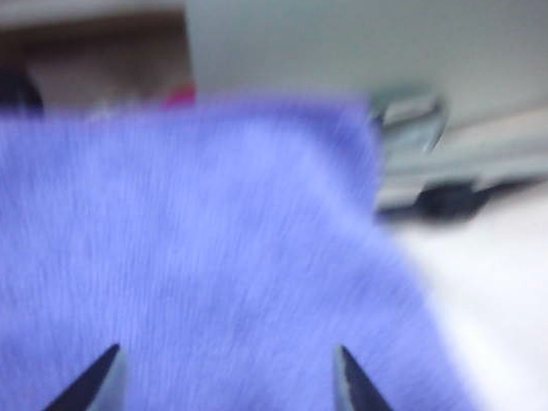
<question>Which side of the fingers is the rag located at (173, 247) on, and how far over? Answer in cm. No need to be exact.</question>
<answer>left: 2 centimeters</answer>
